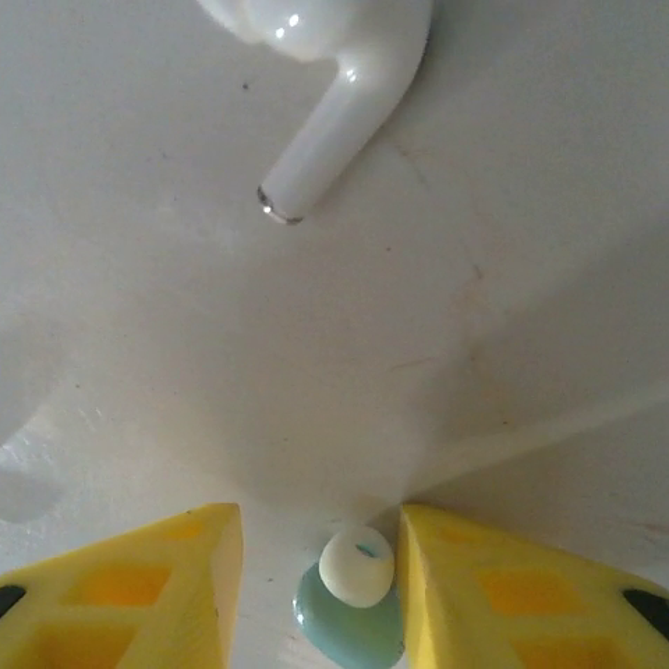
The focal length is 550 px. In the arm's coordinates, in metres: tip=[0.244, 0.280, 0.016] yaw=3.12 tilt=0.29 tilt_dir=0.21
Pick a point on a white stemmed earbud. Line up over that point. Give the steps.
White stemmed earbud: at (377, 38)
Going straight down, the gripper lands at: (318, 530)
Error right in the picture ~ 0.006 m
Error up in the picture ~ 0.075 m
Picture right, in the arm's axes = (cos(yaw), sin(yaw)) = (cos(3.12), sin(3.12)) = (-1.000, 0.022)
Picture up, in the arm's axes = (-sin(yaw), cos(yaw)) = (-0.022, -1.000)
Move = error right * picture right + error up * picture up = 0.006 * (-1.000, 0.022) + 0.075 * (-0.022, -1.000) = (-0.008, -0.075) m
New position = tip + move = (0.244, 0.280) + (-0.008, -0.075) = (0.236, 0.205) m
Length of the move = sqrt((-0.008)**2 + (-0.075)**2) = 0.075 m
Lined up already (within 0.02 m)? 0.075 >= 0.02, so no
